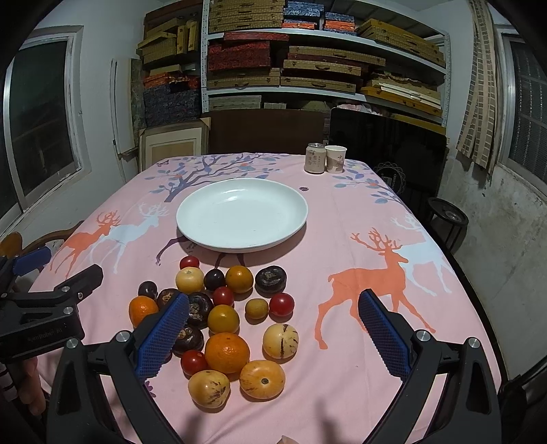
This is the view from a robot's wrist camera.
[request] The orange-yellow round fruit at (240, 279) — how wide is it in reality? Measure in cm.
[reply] 3.7 centimeters
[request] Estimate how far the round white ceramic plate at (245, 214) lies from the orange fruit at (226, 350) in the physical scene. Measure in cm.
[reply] 29.6 centimeters
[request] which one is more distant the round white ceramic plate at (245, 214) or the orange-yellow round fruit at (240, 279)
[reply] the round white ceramic plate
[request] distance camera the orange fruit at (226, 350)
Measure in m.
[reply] 0.176 meters
